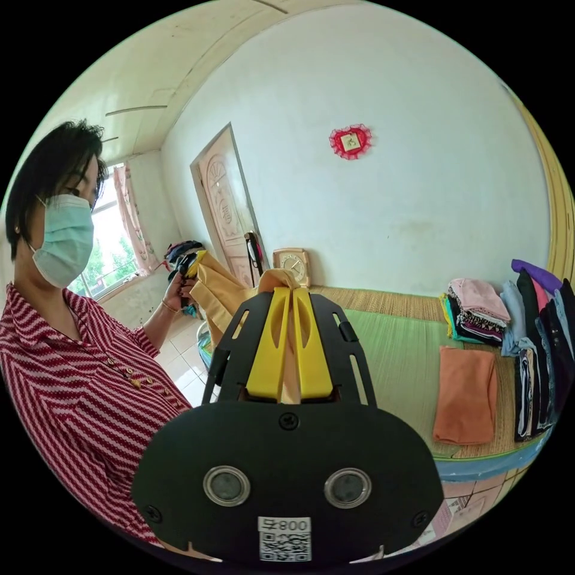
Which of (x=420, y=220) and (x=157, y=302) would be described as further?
(x=157, y=302)

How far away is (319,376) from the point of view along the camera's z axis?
0.210ft

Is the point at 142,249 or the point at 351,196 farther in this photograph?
the point at 142,249

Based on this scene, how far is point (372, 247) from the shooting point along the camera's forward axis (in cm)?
103.6

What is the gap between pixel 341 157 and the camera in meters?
0.852

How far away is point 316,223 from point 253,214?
66.6cm

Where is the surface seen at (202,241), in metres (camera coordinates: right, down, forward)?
(-1.263, -0.762, 2.248)

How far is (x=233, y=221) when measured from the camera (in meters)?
1.746

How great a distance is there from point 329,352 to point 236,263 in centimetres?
220.0

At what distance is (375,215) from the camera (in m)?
0.929

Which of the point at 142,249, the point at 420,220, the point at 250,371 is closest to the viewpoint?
the point at 250,371

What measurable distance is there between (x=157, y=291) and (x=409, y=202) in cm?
345.7

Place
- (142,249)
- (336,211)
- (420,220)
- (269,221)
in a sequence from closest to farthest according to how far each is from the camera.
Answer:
1. (420,220)
2. (336,211)
3. (269,221)
4. (142,249)

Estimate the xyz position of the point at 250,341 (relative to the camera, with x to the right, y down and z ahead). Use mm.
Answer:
(-18, 24, 78)

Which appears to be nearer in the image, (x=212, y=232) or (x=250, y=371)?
(x=250, y=371)

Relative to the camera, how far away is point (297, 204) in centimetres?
120.4

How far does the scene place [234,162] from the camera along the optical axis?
1306 millimetres

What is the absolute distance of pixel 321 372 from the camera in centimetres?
6.5

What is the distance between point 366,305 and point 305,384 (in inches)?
43.89

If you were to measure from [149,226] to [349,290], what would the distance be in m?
3.110

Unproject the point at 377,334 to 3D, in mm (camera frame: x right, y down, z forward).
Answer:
(481, 226, 804)

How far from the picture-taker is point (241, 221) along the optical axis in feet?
5.434

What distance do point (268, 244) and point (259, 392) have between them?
1.606 m
